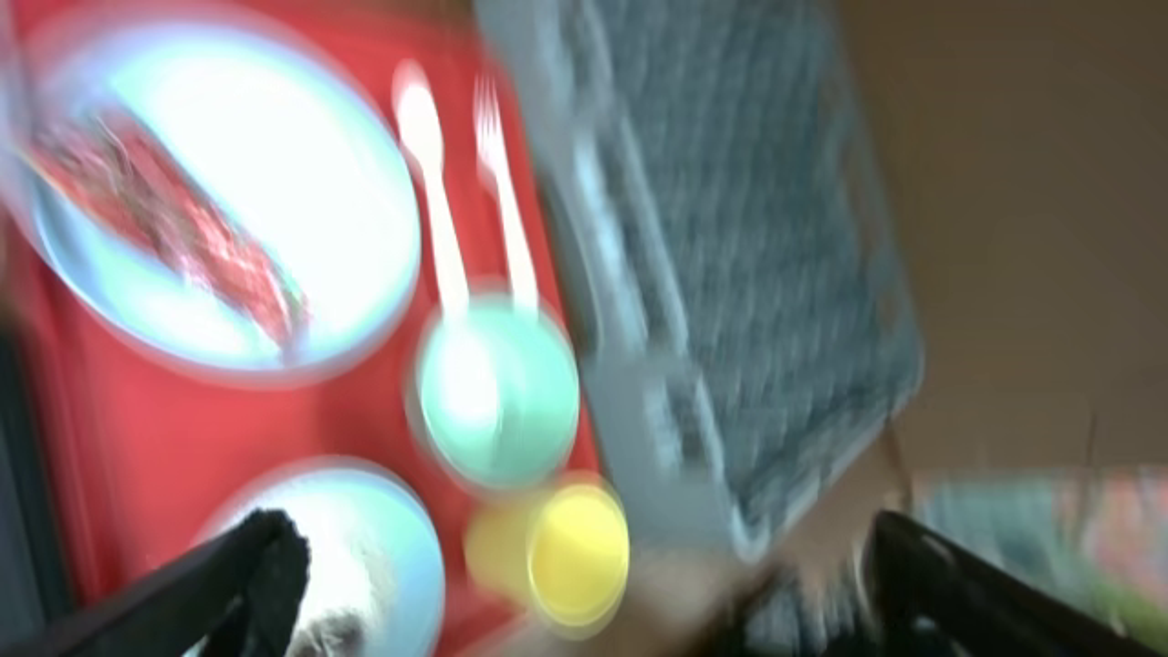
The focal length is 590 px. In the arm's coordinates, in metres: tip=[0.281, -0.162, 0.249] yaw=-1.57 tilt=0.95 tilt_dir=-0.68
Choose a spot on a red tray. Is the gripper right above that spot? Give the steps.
Red tray: at (165, 438)
Going straight down, the gripper lands at: (221, 487)
Gap right in the picture: about -0.026 m
Gap up in the picture: about 0.023 m
Picture right, in the arm's axes = (cos(yaw), sin(yaw)) = (cos(-1.57), sin(-1.57)) = (0.001, -1.000)
Picture up, in the arm's axes = (-sin(yaw), cos(yaw)) = (1.000, 0.001)
Move = gap right * picture right + gap up * picture up = -0.026 * (0.001, -1.000) + 0.023 * (1.000, 0.001) = (0.023, 0.026) m
Target = tip + move = (0.281, -0.162) + (0.023, 0.026) = (0.304, -0.136) m
Distance to move = sqrt(0.023^2 + 0.026^2) = 0.035 m
Lined up (within 0.02 m)? 0.035 >= 0.02, so no
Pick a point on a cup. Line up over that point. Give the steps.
Cup: at (544, 544)
Going straight down, the gripper lands at: (221, 487)
Gap right in the picture: about 0.163 m
Gap up in the picture: about -0.033 m
Picture right, in the arm's axes = (cos(yaw), sin(yaw)) = (cos(-1.57), sin(-1.57)) = (0.001, -1.000)
Picture up, in the arm's axes = (-sin(yaw), cos(yaw)) = (1.000, 0.001)
Move = gap right * picture right + gap up * picture up = 0.163 * (0.001, -1.000) + (-0.033) * (1.000, 0.001) = (-0.033, -0.163) m
Target = tip + move = (0.281, -0.162) + (-0.033, -0.163) = (0.248, -0.325) m
Distance to move = sqrt((-0.033)^2 + (-0.163)^2) = 0.166 m
Lined up before the move (within 0.02 m)? 0.166 >= 0.02, so no
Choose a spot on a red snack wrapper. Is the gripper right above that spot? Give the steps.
Red snack wrapper: at (99, 156)
Going straight down, the gripper lands at: (221, 487)
Gap right in the picture: about -0.070 m
Gap up in the picture: about 0.146 m
Picture right, in the arm's axes = (cos(yaw), sin(yaw)) = (cos(-1.57), sin(-1.57)) = (0.001, -1.000)
Picture up, in the arm's axes = (-sin(yaw), cos(yaw)) = (1.000, 0.001)
Move = gap right * picture right + gap up * picture up = -0.070 * (0.001, -1.000) + 0.146 * (1.000, 0.001) = (0.146, 0.070) m
Target = tip + move = (0.281, -0.162) + (0.146, 0.070) = (0.427, -0.092) m
Distance to move = sqrt(0.146^2 + 0.070^2) = 0.162 m
Lined up (within 0.02 m)? 0.162 >= 0.02, so no
